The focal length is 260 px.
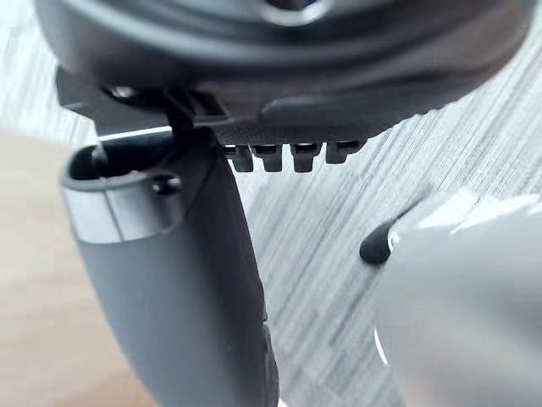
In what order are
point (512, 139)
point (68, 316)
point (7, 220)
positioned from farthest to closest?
1. point (512, 139)
2. point (68, 316)
3. point (7, 220)

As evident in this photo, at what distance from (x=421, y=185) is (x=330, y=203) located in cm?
19.5

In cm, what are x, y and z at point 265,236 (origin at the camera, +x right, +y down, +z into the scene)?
(-2.9, 8.0, 69.6)

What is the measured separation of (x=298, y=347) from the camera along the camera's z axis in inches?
25.22

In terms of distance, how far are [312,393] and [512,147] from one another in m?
0.686

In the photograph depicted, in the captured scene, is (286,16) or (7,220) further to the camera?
(7,220)

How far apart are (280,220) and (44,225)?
0.468m

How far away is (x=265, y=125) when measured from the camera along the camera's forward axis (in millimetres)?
66

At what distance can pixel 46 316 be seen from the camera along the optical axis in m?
0.370

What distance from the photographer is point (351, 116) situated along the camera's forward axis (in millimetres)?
62

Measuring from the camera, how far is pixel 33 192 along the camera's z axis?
0.313 meters

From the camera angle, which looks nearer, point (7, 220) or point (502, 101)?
point (7, 220)

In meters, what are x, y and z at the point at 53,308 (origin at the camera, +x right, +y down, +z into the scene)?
(-0.332, 0.152, 0.377)

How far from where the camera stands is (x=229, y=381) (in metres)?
0.065

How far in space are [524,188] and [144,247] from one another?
63.9 cm

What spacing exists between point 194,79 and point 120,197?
0.082ft

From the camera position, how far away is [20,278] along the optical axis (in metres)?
0.328

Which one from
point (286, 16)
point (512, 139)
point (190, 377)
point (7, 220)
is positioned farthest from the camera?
point (512, 139)

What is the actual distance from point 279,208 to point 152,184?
0.635 meters

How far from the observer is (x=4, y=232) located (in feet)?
0.982

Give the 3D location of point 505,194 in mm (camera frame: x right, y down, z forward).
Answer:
(432, -23, 478)

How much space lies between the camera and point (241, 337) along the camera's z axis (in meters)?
0.067

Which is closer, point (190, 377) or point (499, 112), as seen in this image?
point (190, 377)
